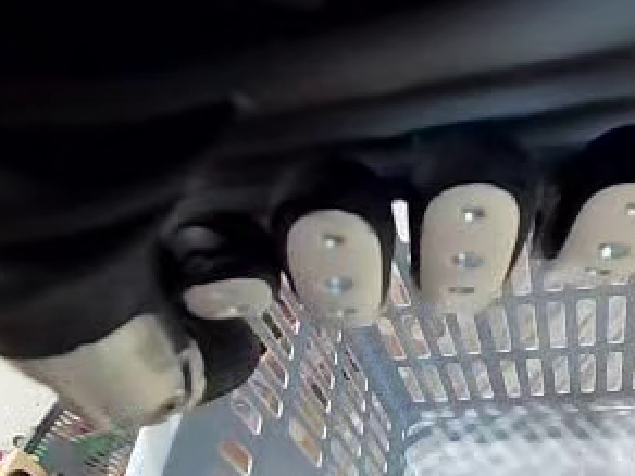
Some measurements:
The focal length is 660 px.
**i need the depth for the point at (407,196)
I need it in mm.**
82

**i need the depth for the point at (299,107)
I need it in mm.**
77

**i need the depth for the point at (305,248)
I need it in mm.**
80

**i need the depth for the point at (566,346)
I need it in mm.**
318

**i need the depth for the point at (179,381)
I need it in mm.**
88

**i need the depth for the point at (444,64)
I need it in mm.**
74

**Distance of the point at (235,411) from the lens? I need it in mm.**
211

